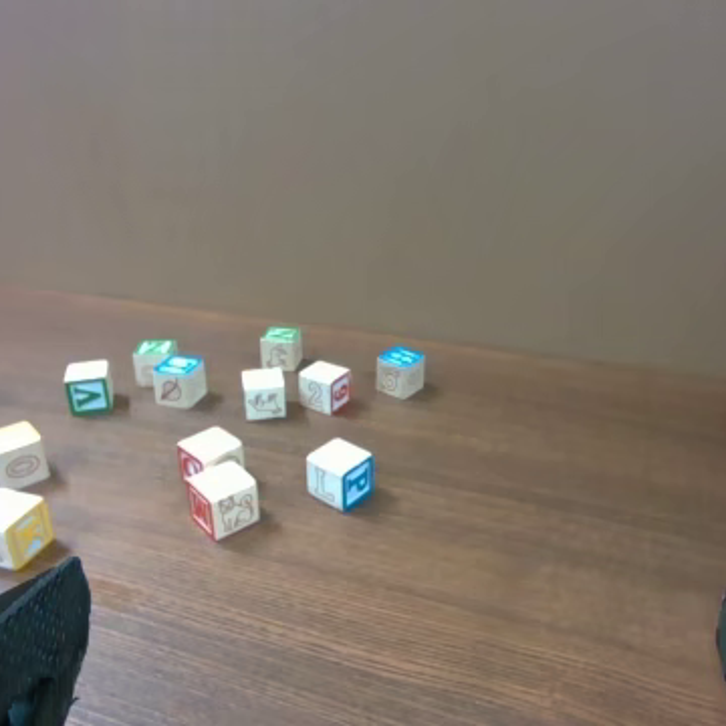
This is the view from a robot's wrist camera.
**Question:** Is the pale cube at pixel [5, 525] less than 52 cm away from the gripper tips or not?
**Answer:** yep

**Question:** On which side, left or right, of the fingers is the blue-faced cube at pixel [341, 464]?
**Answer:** left

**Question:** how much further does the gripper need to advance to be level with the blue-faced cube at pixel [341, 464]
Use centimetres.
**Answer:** The blue-faced cube at pixel [341, 464] is 26.3 cm ahead.

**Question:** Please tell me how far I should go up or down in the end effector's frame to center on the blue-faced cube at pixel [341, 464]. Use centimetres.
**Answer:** The gripper's vertical error to the blue-faced cube at pixel [341, 464], expressed in its own frame, is 15.1 cm down.

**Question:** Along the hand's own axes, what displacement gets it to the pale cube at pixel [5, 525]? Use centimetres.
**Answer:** The TCP reaches the pale cube at pixel [5, 525] after a tool-frame translation of 21.0 cm left, 14.7 cm down and 19.8 cm forward.

